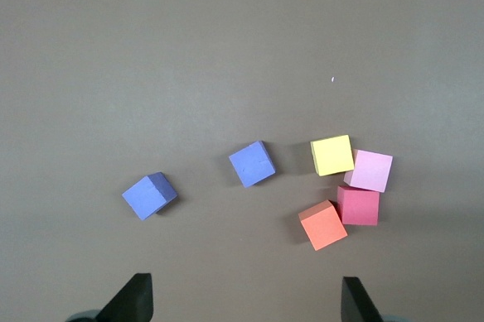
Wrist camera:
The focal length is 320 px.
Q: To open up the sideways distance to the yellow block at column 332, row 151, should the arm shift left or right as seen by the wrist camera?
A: Left
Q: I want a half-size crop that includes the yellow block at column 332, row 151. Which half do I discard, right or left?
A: Left
